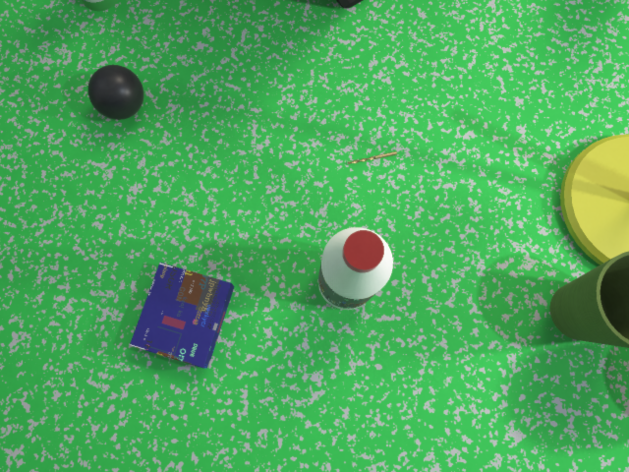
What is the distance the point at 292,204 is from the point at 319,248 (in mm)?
56

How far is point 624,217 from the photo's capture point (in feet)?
1.707

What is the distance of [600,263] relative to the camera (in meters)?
0.518

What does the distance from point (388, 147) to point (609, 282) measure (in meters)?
0.254

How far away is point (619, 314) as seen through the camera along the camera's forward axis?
493 millimetres

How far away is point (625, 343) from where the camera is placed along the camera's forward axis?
0.408 metres

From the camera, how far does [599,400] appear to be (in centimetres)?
49.3

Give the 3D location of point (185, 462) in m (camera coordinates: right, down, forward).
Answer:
(-0.123, 0.215, 0.470)

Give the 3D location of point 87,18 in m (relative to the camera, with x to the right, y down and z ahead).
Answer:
(-0.269, -0.258, 0.583)

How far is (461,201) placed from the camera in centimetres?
53.9

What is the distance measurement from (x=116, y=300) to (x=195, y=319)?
0.093m

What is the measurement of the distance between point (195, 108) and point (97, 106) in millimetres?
102

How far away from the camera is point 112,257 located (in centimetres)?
51.5

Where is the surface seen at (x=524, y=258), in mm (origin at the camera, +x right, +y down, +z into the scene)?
(217, 23, 526)

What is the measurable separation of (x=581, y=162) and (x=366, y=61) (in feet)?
0.842

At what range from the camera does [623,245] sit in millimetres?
513

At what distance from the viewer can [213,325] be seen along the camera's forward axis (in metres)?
0.476
